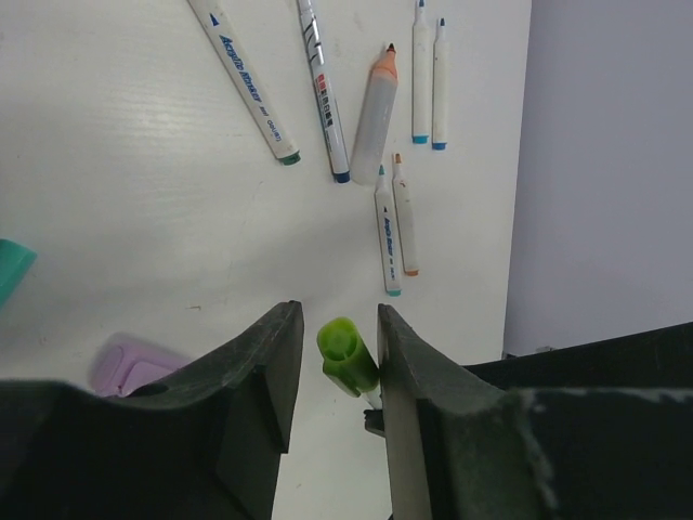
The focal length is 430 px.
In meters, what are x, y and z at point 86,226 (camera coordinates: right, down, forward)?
(-0.100, -0.014, 0.159)

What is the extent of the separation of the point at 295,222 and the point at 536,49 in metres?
0.60

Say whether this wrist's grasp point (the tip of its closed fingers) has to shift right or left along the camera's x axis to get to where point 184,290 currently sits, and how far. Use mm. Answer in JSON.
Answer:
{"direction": "left", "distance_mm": 74}

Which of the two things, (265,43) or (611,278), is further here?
(611,278)

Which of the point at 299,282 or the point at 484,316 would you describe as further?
the point at 484,316

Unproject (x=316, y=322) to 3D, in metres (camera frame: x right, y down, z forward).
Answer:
(-0.023, 0.039, 0.287)

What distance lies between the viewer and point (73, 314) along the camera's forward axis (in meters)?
0.16

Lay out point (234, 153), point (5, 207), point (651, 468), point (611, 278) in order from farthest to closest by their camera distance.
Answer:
point (611, 278) → point (234, 153) → point (5, 207) → point (651, 468)

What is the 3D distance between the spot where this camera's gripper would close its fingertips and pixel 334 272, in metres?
0.15

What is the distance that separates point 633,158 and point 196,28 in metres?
0.64

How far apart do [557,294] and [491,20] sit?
0.45m

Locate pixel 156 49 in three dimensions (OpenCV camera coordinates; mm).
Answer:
(-79, -87, 170)

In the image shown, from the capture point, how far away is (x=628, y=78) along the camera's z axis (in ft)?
1.94

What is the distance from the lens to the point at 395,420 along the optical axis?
0.10 meters

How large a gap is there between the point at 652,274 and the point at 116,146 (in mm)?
716

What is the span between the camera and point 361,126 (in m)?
0.29

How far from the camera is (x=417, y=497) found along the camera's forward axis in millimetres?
71

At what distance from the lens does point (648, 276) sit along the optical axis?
63.2 cm

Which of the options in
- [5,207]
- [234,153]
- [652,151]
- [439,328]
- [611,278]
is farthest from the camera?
[611,278]

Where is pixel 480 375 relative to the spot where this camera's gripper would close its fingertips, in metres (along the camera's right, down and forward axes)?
(0.054, 0.027, 0.013)

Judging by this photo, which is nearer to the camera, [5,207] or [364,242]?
[5,207]

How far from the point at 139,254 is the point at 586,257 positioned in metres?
0.68

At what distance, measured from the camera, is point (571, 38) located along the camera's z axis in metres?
0.62

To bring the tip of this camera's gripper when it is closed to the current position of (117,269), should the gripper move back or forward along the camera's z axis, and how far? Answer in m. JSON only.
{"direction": "forward", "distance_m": 0.022}

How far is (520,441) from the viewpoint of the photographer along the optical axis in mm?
33

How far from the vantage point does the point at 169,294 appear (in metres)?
0.19
